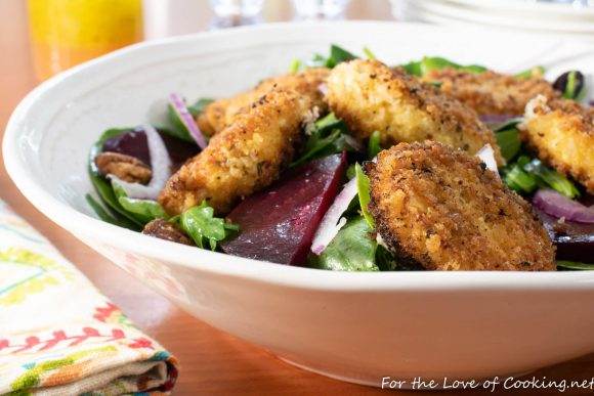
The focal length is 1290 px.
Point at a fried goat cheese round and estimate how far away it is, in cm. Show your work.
Pixel: (452, 213)
Endpoints: (366, 170), (554, 262)
Size in pixels = sqrt((554 - 366)^2 + (262 - 170)^2) = 209 px
Physical size: about 6.4 cm
Distance from the camera = focal length * physical size / size in pixels = 1290 * 6.4 / 209 = 39.5 cm
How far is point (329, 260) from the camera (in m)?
0.40
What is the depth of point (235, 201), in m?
0.45
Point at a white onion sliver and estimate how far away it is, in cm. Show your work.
Pixel: (334, 218)
Endpoints: (314, 253), (355, 177)
Size in pixels = sqrt((355 - 314)^2 + (253 - 177)^2) = 86 px
Physical size: about 2.8 cm
Distance from the camera = focal length * physical size / size in pixels = 1290 * 2.8 / 86 = 42.0 cm
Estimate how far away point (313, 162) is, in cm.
44.8
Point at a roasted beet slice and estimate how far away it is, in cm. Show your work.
Pixel: (287, 213)
Endpoints: (236, 255), (345, 158)
Size in pixels = sqrt((345 - 236)^2 + (255 - 158)^2) = 146 px
Physical size: about 4.8 cm
Distance from the camera = focal length * physical size / size in pixels = 1290 * 4.8 / 146 = 42.4 cm
